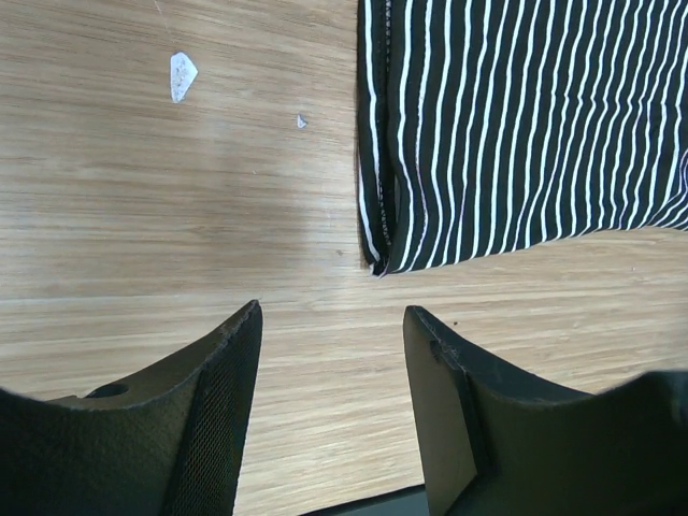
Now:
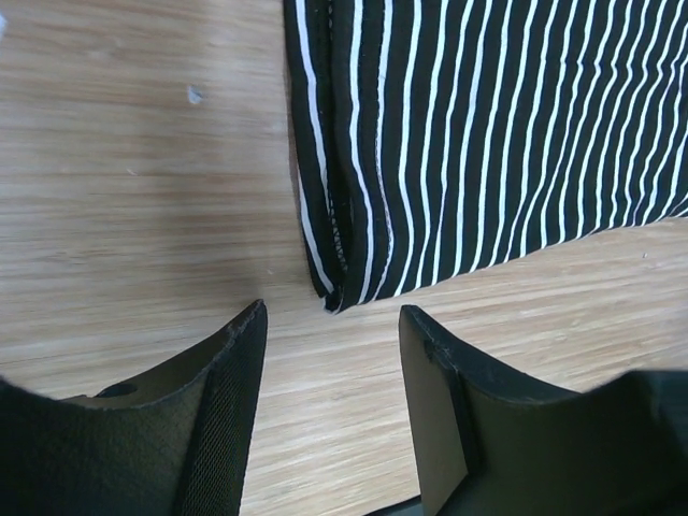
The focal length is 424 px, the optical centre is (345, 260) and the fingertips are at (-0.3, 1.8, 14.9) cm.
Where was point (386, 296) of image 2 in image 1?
[420, 267]
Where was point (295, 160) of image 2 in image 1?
[357, 156]
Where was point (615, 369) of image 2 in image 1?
[615, 374]
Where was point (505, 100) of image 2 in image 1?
[510, 120]
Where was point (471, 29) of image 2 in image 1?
[484, 68]
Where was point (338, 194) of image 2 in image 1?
[386, 182]
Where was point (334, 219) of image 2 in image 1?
[382, 203]
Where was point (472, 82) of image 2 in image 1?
[485, 106]
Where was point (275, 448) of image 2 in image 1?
[328, 410]
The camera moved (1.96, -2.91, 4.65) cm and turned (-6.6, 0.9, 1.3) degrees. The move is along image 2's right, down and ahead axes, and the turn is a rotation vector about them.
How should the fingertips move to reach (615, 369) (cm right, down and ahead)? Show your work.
Match in image 1: (615, 374)
Lens distortion: small
Without the rotation = (615, 374) rotated by (6.6, -0.9, -1.3) degrees = (602, 316)
Shift in y = 316 - 369 = -53 px
Pixels from centre = 316 - 260 = 56 px
Depth = (focal length × move down - pixels from centre × move ahead) / shift = (424 × (-2.91) - 56 × 4.65) / (-53) = (-1233.84 - 260.4) / (-53) = -1494.24 / (-53) = 28.2 cm
Right of the camera ≈ 18.3 cm
Down from the camera ≈ 7.3 cm
From the fingertips = (right, down, depth) - fingertips = (18.3, 7.3, 28.2) - (-0.3, 1.8, 14.9) = (18.6, 5.5, 13.3) cm
Is that point where the fingertips would close? no
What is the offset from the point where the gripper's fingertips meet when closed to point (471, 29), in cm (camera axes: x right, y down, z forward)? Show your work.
Match in image 1: (484, 68)
Lens distortion: too large to triangulate
Depth by eye ≈ 14.0 cm
Right of the camera = (x - centre x) × depth / focal length = (471 - 345) × 14.0 / 424 = 4.2 cm
Down from the camera = (y - centre y) × depth / focal length = (29 - 260) × 14.0 / 424 = -7.6 cm
From the fingertips = (right, down, depth) - fingertips = (4.2, -7.6, 14.0) - (-0.3, 1.8, 14.9) = (4.5, -9.4, -0.9) cm
Is that point where the fingertips would close? no
